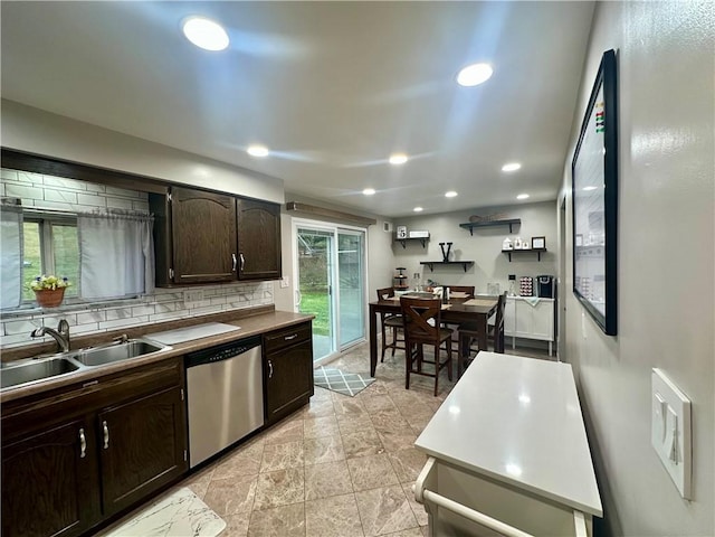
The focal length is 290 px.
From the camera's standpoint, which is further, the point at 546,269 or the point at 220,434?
the point at 546,269

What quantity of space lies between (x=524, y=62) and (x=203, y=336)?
2547 mm

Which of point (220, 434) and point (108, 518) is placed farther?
point (220, 434)

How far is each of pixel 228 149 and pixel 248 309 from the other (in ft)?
5.01

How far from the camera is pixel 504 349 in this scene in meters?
4.43

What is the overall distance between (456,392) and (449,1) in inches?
62.2

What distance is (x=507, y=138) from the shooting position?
2.12m

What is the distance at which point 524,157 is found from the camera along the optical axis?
2.52m

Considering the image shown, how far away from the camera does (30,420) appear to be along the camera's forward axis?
1356 millimetres

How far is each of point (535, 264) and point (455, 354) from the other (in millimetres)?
1936

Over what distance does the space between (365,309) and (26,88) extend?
175 inches

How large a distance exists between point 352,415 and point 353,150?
2.35 metres

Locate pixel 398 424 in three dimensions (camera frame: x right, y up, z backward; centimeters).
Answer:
(36, -137, -257)

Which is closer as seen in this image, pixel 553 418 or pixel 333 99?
pixel 553 418

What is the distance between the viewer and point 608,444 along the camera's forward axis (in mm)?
907

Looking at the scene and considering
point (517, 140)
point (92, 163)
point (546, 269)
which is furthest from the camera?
point (546, 269)

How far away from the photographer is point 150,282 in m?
2.29

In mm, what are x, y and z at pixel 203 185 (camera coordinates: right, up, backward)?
(-1266, 686, -2414)

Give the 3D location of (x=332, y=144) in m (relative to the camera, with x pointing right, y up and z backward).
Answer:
(-0.19, 0.94, -2.22)

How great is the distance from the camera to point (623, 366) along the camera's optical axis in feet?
2.37

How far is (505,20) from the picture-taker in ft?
3.56

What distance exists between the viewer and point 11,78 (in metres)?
1.39

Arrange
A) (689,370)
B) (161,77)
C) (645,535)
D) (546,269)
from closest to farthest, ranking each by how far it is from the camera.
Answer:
(689,370) < (645,535) < (161,77) < (546,269)
